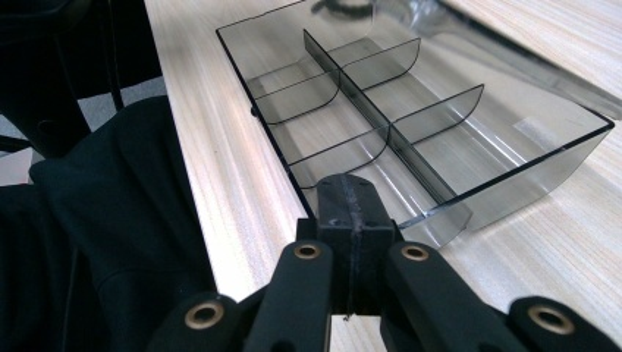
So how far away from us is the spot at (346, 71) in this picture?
23.8 centimetres
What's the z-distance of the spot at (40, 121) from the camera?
36.6 centimetres
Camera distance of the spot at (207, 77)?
25.8 centimetres
